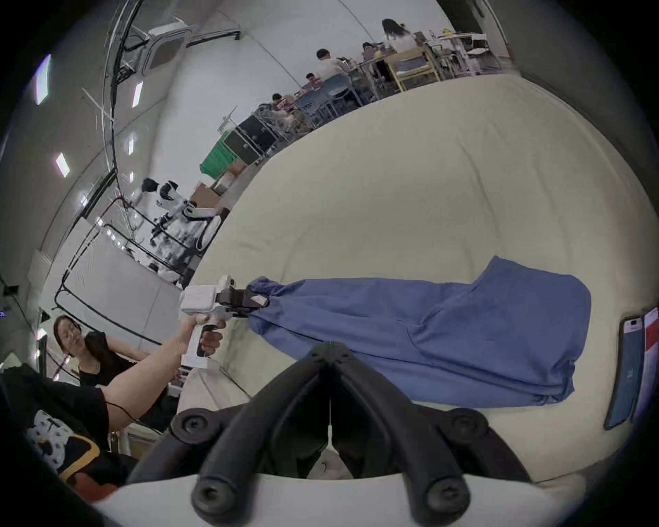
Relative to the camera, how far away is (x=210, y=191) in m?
5.87

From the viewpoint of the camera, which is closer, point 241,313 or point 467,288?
point 467,288

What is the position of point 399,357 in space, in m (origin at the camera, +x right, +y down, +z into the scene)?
(0.092, 0.124, 0.229)

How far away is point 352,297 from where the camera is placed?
317mm

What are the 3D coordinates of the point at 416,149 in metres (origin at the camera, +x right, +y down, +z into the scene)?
(0.233, -0.307, 0.438)

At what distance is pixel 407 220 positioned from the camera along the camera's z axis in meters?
0.34

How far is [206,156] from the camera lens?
6.70m

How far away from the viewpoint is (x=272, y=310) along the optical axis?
1.320 ft

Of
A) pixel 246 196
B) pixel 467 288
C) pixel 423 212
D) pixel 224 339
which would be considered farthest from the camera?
pixel 246 196

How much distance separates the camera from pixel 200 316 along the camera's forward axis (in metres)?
0.39

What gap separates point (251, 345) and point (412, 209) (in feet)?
1.51

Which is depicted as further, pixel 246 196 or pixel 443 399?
pixel 246 196

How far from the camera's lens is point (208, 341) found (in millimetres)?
374

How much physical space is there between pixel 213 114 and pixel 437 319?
9.03 m

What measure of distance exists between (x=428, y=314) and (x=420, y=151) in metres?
0.42

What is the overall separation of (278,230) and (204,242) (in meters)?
2.29

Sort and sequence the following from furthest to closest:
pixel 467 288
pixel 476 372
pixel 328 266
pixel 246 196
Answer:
pixel 246 196, pixel 328 266, pixel 467 288, pixel 476 372

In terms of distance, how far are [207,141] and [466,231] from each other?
9637 millimetres

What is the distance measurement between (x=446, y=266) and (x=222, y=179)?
8113 millimetres

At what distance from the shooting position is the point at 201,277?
94.0 cm

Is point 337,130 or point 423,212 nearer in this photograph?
point 423,212

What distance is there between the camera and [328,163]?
68.8 centimetres

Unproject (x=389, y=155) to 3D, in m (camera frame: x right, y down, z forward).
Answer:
(0.171, -0.311, 0.492)
